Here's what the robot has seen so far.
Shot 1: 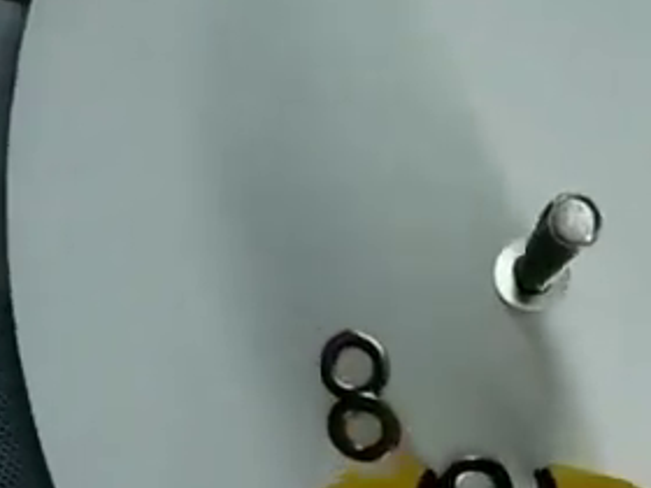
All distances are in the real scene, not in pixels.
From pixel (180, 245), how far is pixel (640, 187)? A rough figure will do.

around 14 cm

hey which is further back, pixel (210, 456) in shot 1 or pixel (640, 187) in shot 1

pixel (210, 456) in shot 1

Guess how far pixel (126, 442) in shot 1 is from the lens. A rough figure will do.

around 15 cm

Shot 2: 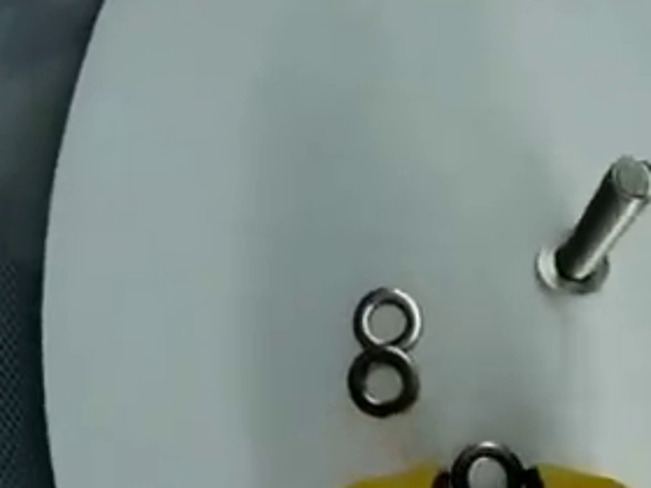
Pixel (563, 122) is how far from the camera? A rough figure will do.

around 14 cm

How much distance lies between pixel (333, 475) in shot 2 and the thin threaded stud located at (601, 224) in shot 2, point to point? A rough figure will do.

around 9 cm

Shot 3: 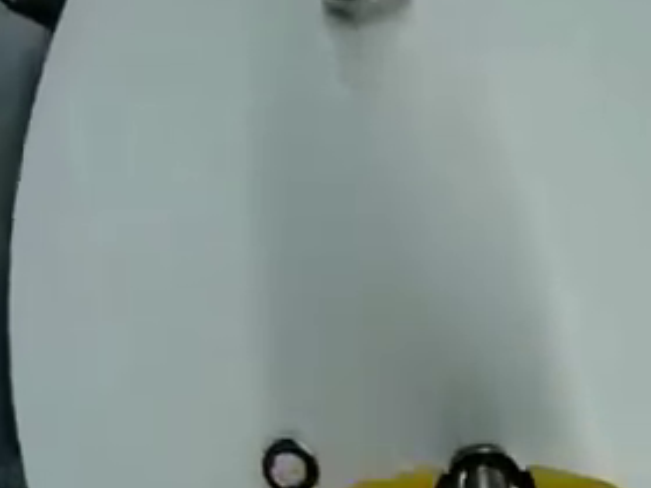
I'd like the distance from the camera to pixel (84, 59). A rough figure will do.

around 23 cm

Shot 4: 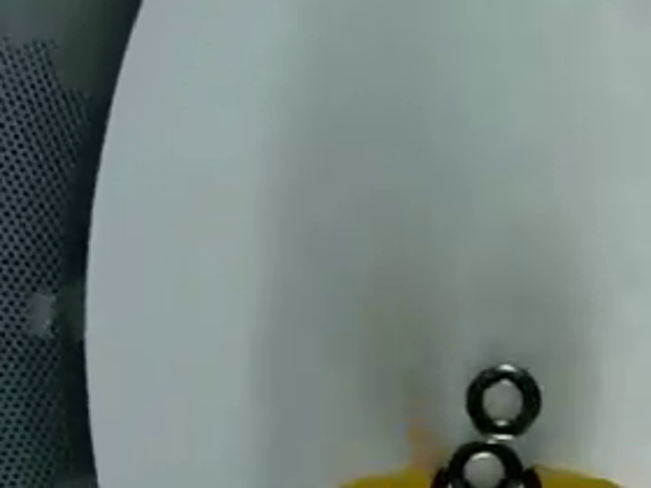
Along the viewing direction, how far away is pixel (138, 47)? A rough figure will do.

around 17 cm

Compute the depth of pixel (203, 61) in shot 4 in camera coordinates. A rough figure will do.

around 16 cm

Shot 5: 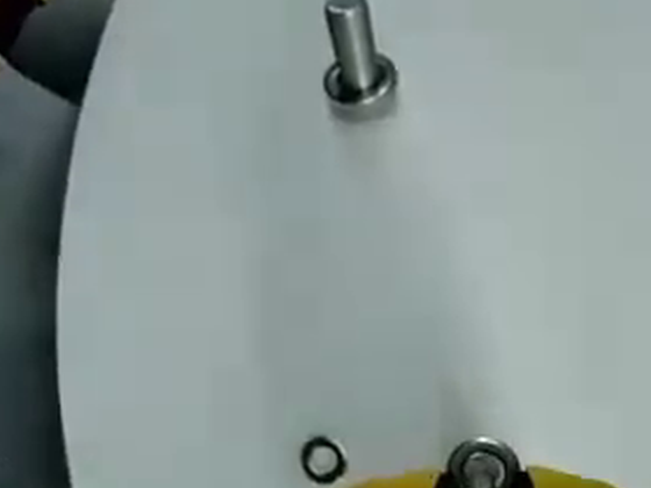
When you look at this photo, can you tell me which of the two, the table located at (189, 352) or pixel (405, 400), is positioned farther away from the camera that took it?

the table located at (189, 352)

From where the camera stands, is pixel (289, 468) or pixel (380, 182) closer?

pixel (289, 468)

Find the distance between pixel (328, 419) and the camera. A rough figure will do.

around 19 cm

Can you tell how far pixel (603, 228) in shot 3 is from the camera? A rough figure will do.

around 13 cm

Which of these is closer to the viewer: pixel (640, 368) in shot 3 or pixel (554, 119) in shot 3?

pixel (640, 368) in shot 3

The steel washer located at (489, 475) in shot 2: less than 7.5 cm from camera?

no

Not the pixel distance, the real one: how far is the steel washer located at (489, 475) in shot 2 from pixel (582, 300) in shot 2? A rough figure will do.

around 5 cm

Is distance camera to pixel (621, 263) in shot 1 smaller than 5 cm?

no

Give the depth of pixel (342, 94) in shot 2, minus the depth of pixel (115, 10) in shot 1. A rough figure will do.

-4 cm

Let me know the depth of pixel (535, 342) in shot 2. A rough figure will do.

around 12 cm

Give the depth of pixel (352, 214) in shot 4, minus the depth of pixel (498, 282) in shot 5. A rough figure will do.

-6 cm

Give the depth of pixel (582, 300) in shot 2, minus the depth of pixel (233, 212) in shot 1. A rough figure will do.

-3 cm

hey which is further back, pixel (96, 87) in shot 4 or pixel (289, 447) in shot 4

pixel (96, 87) in shot 4

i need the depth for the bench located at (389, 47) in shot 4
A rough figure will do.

around 14 cm

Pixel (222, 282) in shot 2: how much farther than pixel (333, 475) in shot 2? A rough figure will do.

around 3 cm

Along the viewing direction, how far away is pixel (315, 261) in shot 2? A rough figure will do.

around 15 cm

